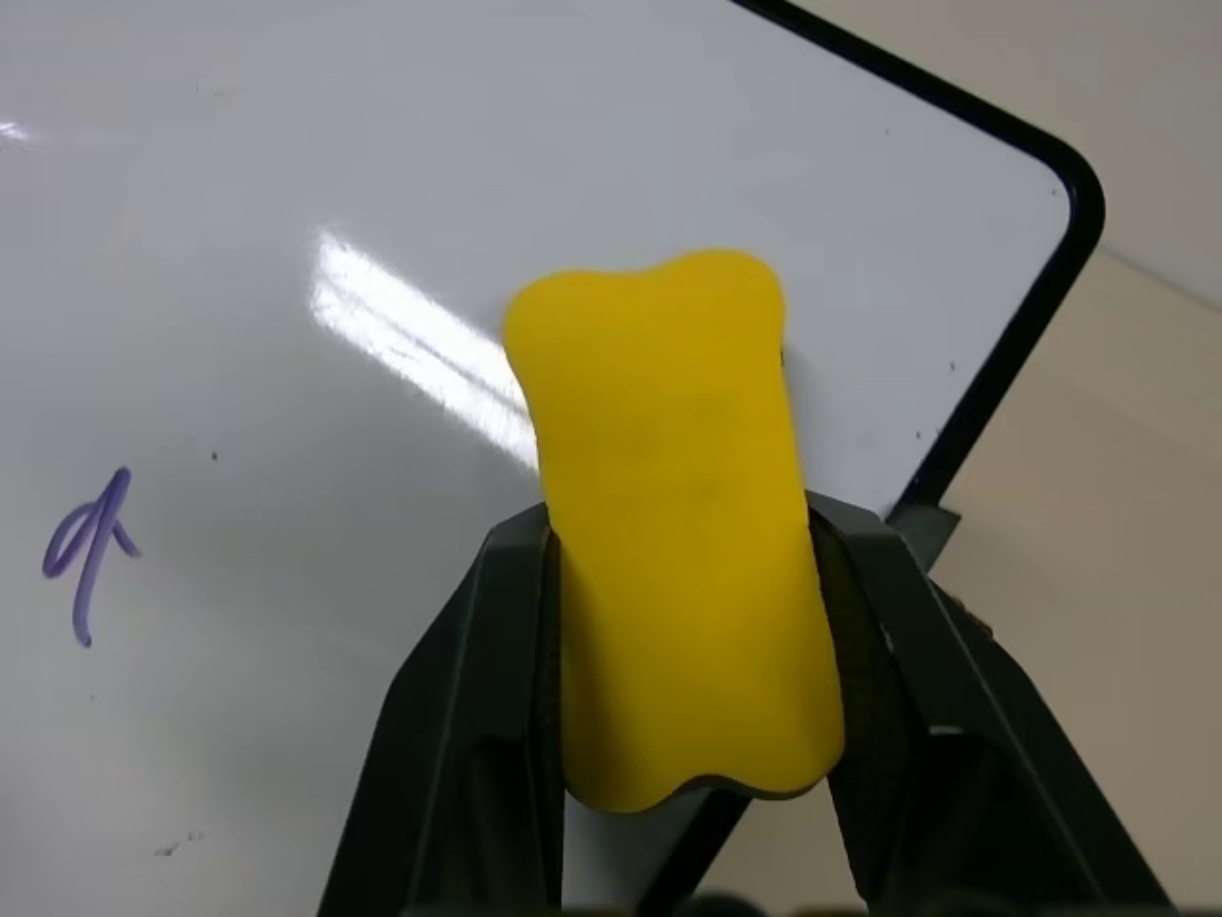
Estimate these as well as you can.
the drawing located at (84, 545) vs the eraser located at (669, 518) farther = drawing
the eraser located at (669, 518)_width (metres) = 0.03
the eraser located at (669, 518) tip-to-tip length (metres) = 0.06
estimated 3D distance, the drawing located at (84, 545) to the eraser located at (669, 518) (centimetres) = 9
